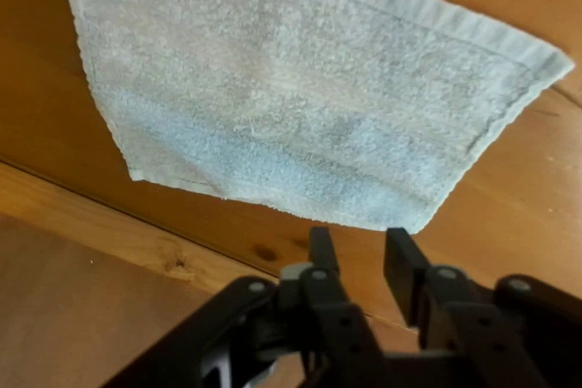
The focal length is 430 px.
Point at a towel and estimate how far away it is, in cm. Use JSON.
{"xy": [315, 101], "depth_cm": 24.4}
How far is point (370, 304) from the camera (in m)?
0.47
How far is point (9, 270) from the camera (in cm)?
35.1
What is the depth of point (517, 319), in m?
0.12
